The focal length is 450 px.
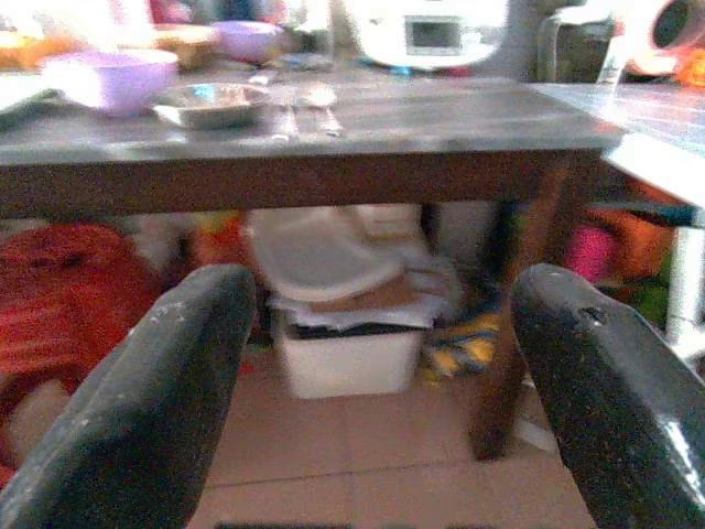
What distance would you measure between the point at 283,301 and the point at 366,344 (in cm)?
20.0

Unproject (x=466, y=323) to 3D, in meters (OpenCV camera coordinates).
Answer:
(0.245, 0.135, 1.027)

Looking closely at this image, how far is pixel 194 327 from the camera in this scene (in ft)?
0.228

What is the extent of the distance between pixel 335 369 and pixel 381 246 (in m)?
0.311

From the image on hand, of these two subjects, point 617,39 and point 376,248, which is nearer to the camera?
point 617,39

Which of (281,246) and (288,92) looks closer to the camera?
(288,92)

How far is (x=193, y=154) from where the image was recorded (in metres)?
0.474

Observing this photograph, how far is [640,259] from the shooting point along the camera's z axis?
3.315 ft

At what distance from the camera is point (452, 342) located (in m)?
1.059

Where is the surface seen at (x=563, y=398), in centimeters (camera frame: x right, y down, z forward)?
(3.5, 2.3, 7.8)

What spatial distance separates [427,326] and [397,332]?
0.219 feet

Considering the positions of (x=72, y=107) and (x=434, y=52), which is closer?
(x=72, y=107)

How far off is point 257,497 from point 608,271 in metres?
0.907

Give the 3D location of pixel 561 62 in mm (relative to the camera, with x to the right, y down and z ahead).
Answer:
(444, -445, 983)

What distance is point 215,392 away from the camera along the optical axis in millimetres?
77

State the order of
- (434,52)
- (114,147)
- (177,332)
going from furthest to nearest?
(434,52) > (114,147) > (177,332)

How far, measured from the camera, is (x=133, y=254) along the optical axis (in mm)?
816

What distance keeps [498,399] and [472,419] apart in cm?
13.7

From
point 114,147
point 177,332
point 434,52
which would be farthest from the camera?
point 434,52

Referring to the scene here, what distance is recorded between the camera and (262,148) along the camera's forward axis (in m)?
0.479

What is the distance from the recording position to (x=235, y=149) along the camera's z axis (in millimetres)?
476

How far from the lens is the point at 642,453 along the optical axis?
0.193 ft

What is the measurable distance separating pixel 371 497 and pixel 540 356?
0.899 m
